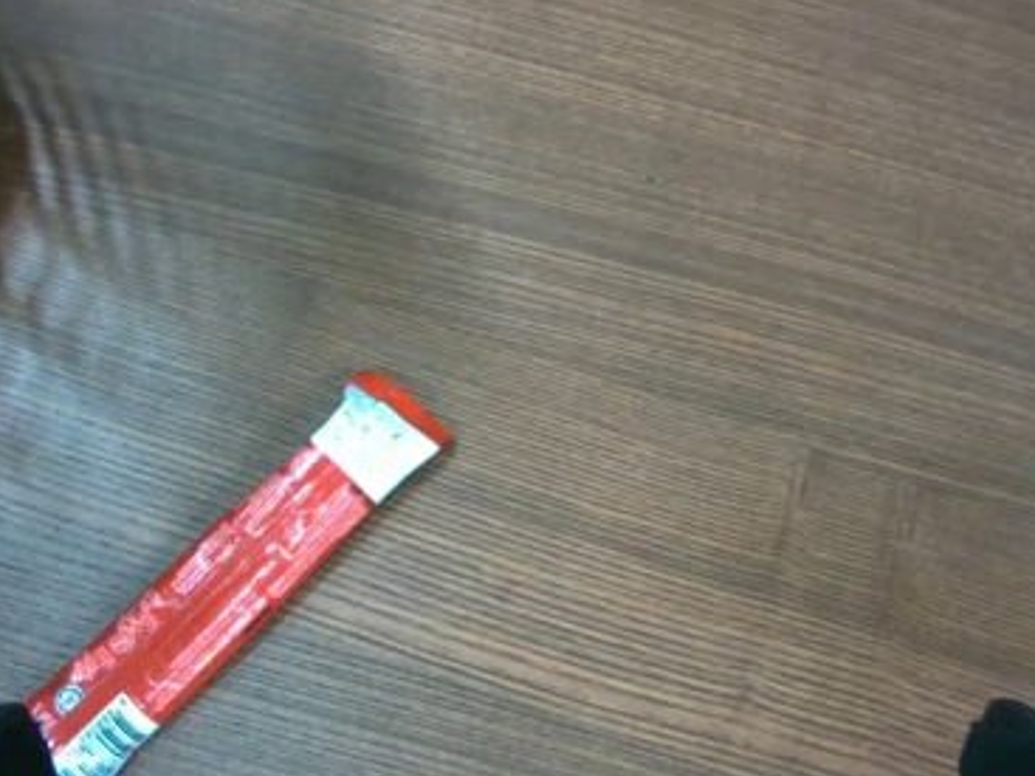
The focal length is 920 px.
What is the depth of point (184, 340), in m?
0.284
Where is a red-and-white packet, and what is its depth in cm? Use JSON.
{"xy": [131, 681], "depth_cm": 24.5}
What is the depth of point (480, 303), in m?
0.294
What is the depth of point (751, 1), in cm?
33.7
